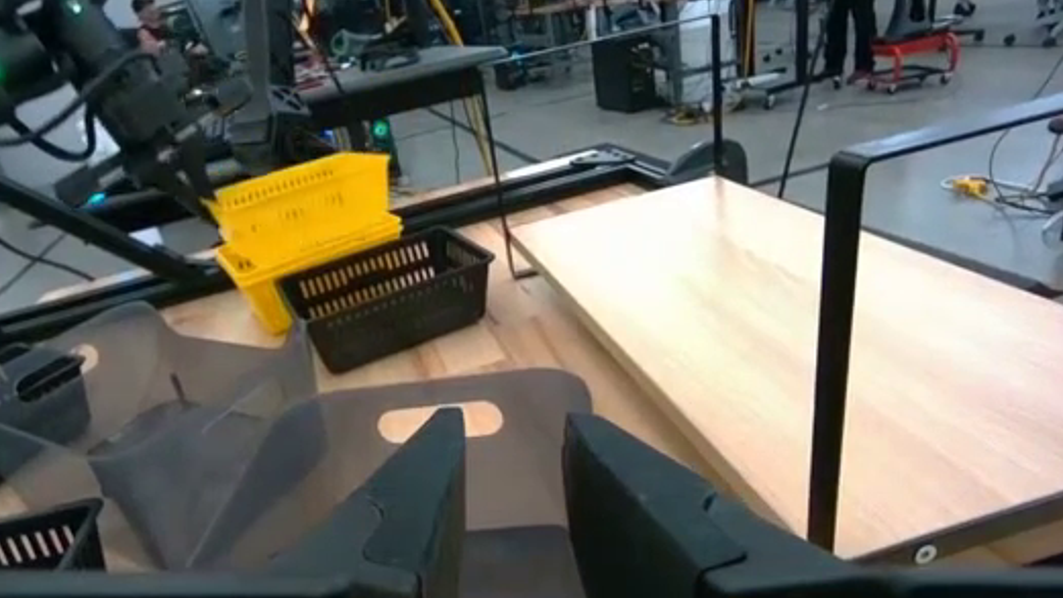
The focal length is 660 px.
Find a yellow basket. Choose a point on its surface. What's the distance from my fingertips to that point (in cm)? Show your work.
Where the fingertips would meet: pixel (520, 429), depth ~ 10.9 cm
Yellow basket: pixel (321, 201), depth ~ 56.5 cm
Forward = object depth - fingertip depth = 56.5 - 10.9 = 45.6 cm
Right of the fingertips ~ -12.6 cm
Down from the fingertips ~ -11.7 cm
Total distance = sqrt(forward**2 + right**2 + down**2) = sqrt(45.6**2 + (-12.6)**2 + (-11.7)**2) = 48.7 cm
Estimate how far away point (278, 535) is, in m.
0.336
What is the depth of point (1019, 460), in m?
0.252
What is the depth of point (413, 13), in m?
1.330
